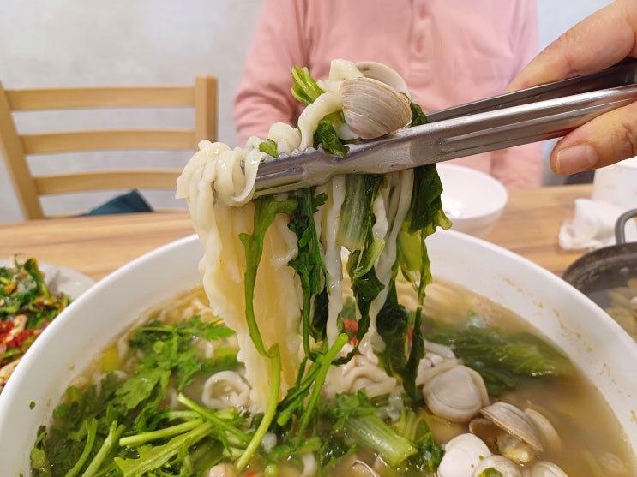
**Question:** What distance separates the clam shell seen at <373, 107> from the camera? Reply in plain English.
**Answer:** Approximately 30.0 cm.

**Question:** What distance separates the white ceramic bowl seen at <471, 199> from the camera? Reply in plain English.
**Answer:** Approximately 57.8 cm.

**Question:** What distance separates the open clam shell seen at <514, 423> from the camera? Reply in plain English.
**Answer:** Approximately 36.4 cm.

